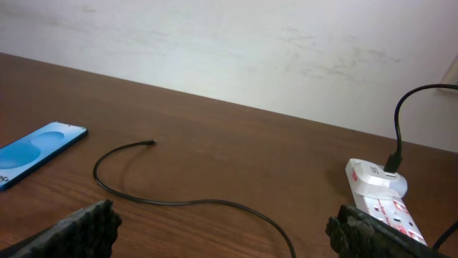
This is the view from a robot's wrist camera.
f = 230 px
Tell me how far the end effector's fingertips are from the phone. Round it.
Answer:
0.39 m
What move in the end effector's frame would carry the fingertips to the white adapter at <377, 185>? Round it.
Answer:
Right 0.21 m, down 0.14 m and forward 0.19 m
